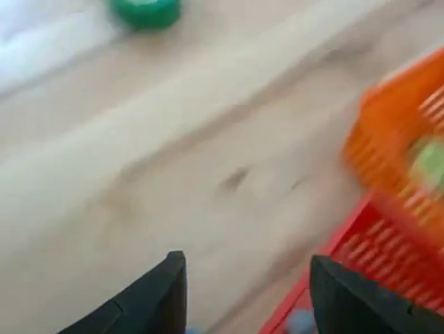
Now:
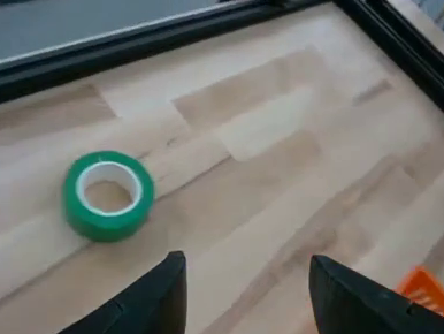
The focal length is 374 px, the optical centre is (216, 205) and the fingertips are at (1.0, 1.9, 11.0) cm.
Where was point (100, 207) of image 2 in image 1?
out of view
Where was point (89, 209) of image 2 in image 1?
out of view
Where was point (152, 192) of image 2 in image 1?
out of view
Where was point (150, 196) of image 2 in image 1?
out of view
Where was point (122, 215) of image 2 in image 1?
[154, 3]
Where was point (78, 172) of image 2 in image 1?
out of view
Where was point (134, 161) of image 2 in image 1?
out of view
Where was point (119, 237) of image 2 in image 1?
[159, 26]
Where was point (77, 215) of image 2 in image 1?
[120, 5]
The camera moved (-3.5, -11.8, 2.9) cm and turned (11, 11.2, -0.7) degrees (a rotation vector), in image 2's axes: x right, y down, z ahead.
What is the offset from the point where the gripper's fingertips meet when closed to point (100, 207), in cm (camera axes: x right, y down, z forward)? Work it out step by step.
In image 1: out of view, so can't triangulate
Depth by eye ≈ 29.8 cm
Right of the camera = (x - centre x) × depth / focal length = (100 - 216) × 29.8 / 374 = -9.2 cm
Down from the camera = (y - centre y) × depth / focal length = (207 - 205) × 29.8 / 374 = 0.2 cm
From the fingertips = (right, down, depth) - fingertips = (-9.2, 0.2, 29.8) - (1.0, 1.9, 11.0) = (-10.2, -1.7, 18.8) cm
Would closing now pinch that exact spot? no
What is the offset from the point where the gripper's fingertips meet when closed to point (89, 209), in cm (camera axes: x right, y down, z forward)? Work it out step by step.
In image 1: out of view, so can't triangulate
Depth by eye ≈ 26.7 cm
Right of the camera = (x - centre x) × depth / focal length = (89 - 216) × 26.7 / 374 = -9.1 cm
Down from the camera = (y - centre y) × depth / focal length = (209 - 205) × 26.7 / 374 = 0.3 cm
From the fingertips = (right, down, depth) - fingertips = (-9.1, 0.3, 26.7) - (1.0, 1.9, 11.0) = (-10.1, -1.6, 15.7) cm
Would closing now pinch that exact spot? no
